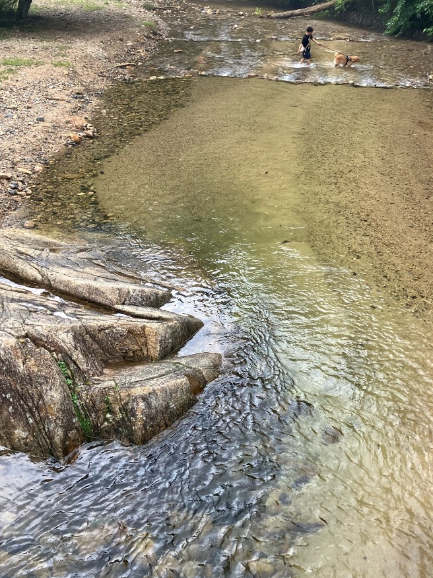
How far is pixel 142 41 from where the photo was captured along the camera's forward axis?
21837 millimetres

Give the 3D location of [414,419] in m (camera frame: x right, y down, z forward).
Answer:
(2.32, 1.52, 5.44)

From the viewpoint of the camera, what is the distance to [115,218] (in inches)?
361

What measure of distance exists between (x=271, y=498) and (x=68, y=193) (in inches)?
301

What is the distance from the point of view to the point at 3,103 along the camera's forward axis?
13007 millimetres

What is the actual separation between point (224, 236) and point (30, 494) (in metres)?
5.58

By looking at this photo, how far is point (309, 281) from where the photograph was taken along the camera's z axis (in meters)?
7.73

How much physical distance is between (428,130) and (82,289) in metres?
11.8

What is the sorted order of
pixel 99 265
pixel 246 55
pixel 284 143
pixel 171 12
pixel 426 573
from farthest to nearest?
pixel 171 12
pixel 246 55
pixel 284 143
pixel 99 265
pixel 426 573

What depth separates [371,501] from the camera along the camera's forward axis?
4557 millimetres

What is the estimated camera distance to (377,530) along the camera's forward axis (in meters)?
4.29

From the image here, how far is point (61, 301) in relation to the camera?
6060mm

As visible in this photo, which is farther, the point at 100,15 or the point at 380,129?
the point at 100,15

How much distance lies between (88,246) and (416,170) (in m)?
8.00

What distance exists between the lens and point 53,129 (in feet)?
41.0

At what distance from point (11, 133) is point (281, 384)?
9647mm

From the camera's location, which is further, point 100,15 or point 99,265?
point 100,15

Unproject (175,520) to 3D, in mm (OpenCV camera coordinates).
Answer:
(-373, 2128, 4328)

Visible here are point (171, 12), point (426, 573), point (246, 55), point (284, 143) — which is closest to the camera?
point (426, 573)

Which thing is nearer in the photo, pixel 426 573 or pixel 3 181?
pixel 426 573

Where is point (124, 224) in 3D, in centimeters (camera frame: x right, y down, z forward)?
(-174, -122, 903)

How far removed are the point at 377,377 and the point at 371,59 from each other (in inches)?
750

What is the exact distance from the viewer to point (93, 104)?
14.7 m
